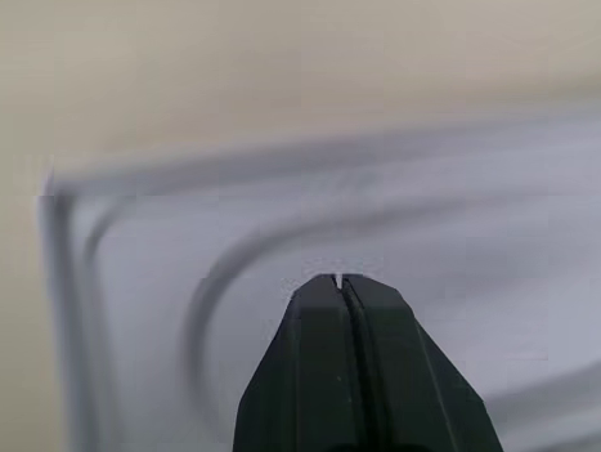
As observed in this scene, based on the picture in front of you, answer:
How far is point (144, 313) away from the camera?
0.114 meters

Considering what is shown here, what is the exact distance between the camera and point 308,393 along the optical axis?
6.1cm

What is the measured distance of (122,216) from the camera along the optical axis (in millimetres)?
118

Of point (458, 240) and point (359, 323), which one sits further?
point (458, 240)

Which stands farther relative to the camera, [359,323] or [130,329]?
[130,329]

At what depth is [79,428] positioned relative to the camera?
0.337 feet

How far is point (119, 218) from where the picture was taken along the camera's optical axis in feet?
0.388

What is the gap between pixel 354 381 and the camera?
6.6 cm

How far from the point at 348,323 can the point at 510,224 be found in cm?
7.9

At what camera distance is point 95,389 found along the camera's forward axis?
0.107m

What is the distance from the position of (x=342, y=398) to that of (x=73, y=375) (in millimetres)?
71

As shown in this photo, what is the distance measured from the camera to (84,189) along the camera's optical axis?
0.386 ft

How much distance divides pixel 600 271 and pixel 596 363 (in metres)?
0.025

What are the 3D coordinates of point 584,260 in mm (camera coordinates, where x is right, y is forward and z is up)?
(76, 136, -9)

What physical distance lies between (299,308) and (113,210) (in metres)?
0.062

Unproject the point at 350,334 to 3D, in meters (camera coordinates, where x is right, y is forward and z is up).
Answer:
(0.007, 0.073, -0.016)

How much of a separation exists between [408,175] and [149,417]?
0.087 metres

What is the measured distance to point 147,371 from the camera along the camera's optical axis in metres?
0.110

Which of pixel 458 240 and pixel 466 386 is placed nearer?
pixel 466 386

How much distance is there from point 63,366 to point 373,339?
0.237 ft

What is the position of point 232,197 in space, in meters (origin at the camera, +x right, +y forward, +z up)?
(-0.017, 0.125, 0.007)
